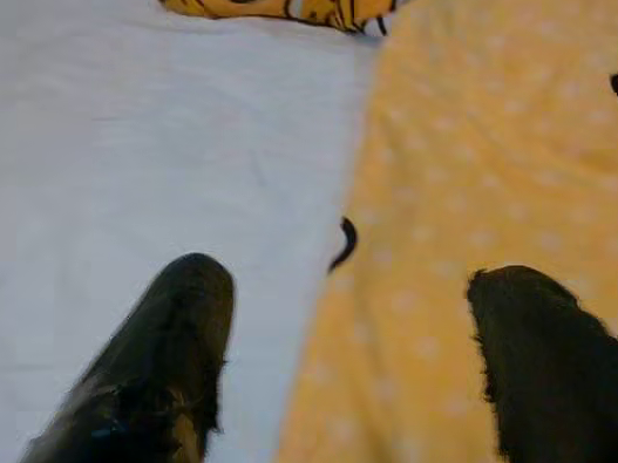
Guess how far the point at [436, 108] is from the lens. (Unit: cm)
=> Roughly 32.0 cm from the viewpoint.
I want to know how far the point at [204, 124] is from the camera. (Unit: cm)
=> Somewhere near 40.7 cm.
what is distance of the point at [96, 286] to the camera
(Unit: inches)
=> That's 12.0 in.
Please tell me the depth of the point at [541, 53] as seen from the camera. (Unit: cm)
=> 33.0 cm.
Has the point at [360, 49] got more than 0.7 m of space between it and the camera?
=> No.
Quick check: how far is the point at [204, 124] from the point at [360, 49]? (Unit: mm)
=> Best guess: 160 mm.
